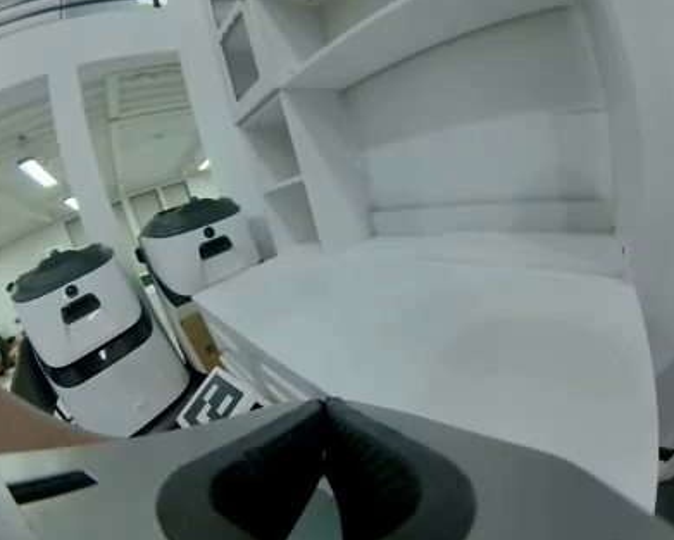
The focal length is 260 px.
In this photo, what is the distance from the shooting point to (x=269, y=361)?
41.7 cm

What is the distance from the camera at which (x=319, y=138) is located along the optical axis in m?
0.75

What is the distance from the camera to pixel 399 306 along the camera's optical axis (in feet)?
1.47

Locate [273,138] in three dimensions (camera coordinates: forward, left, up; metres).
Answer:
(0.942, 0.246, 0.513)

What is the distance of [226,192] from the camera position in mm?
1791

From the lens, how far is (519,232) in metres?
0.59

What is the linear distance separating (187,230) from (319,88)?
0.85 metres

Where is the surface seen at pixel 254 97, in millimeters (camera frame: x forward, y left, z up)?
(717, 257, 546)

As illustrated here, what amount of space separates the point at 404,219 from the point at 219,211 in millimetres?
924

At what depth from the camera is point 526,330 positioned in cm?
30.2

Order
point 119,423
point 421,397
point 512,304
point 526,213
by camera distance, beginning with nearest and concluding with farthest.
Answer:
1. point 421,397
2. point 512,304
3. point 526,213
4. point 119,423

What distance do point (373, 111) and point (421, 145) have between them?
7.91 inches

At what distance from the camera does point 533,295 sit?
36.1 cm

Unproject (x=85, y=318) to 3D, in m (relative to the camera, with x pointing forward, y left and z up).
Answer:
(0.818, 1.044, -0.200)

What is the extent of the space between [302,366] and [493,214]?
23.78 inches

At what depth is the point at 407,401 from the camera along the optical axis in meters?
0.26

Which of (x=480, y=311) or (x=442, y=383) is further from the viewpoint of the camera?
(x=480, y=311)

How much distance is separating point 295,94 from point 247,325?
2.146 feet

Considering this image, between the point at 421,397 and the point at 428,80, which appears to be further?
the point at 428,80

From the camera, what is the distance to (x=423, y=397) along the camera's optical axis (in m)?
0.26

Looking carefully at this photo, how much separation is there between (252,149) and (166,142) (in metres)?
3.45

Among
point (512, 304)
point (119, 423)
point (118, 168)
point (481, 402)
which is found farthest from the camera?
point (118, 168)

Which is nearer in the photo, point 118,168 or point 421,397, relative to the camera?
point 421,397
